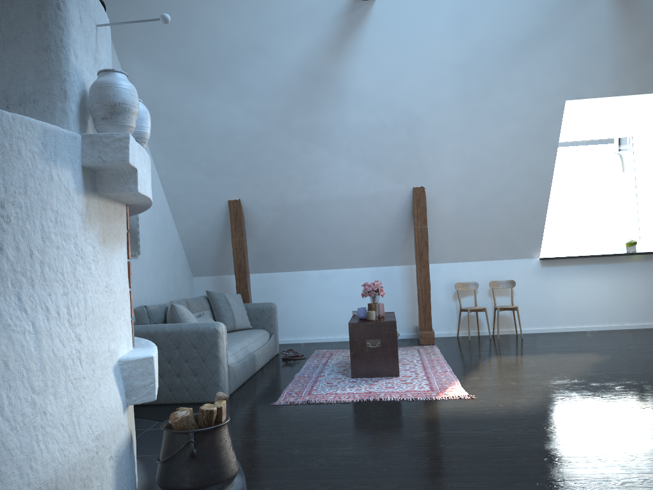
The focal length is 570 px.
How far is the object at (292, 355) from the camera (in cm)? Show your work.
Edge pixels: (281, 358), (305, 357)
True size ≈ 25.8 cm
Apparent size = √((305 - 281)² + (358 - 357)²) = 24 px
Distance = focal length × true size / apparent size = 570 × 25.8 / 24 = 612.8 cm
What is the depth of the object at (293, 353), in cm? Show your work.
Edge pixels: (283, 355), (303, 355)
True size ≈ 22.8 cm
Apparent size = 303 - 283 = 20 px
Distance = focal length × true size / apparent size = 570 × 22.8 / 20 = 649.8 cm
